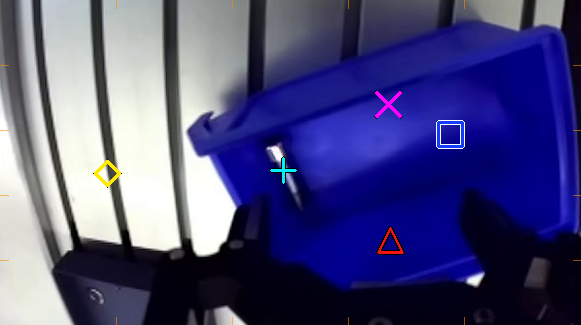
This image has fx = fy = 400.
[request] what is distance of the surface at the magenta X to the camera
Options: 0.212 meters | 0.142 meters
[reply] 0.212 meters
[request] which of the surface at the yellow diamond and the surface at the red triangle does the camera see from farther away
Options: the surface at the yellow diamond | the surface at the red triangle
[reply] the surface at the yellow diamond
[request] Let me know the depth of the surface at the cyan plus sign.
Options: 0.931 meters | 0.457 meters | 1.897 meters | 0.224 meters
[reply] 0.224 meters
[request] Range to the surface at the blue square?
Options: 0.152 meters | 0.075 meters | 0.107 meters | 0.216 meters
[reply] 0.216 meters
